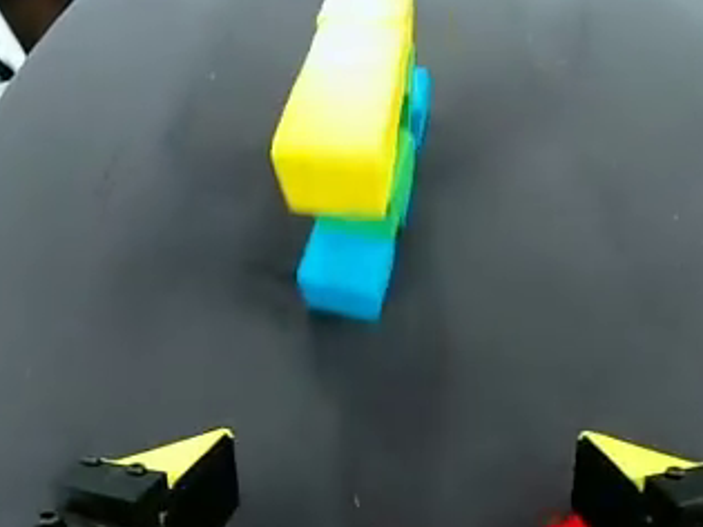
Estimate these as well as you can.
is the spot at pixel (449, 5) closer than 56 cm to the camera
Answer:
Yes.
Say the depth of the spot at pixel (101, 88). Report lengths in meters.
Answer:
0.280 m.
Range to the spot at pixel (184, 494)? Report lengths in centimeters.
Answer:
8.1 cm.
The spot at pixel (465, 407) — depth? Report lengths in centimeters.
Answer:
17.6 cm.
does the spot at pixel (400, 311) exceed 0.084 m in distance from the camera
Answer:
Yes.
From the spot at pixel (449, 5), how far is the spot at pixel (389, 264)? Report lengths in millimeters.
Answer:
212 mm.
